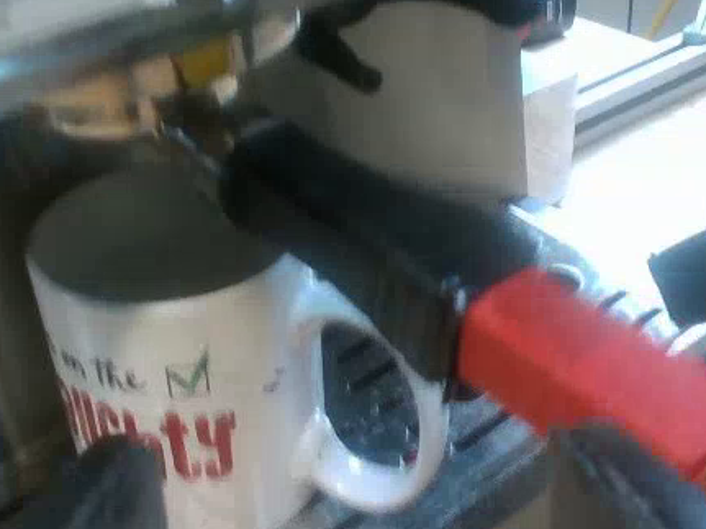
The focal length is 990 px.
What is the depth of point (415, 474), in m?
0.291
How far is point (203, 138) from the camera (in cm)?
22.9
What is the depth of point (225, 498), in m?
0.286
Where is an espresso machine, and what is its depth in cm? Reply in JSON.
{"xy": [18, 25], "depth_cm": 16.7}
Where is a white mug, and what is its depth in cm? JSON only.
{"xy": [185, 328], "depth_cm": 24.8}
